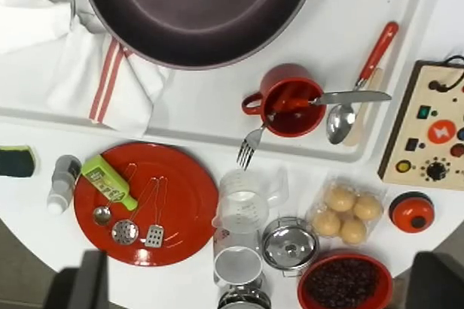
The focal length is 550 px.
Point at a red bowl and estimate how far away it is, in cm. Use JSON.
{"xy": [344, 260], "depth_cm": 93.5}
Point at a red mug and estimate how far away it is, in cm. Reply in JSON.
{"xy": [291, 86], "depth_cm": 78.1}
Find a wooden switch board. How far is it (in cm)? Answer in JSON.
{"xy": [453, 123], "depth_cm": 81.9}
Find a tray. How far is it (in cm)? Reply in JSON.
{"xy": [190, 112], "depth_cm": 87.9}
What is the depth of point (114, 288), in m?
1.094
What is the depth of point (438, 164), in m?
0.855
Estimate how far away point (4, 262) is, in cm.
206.1
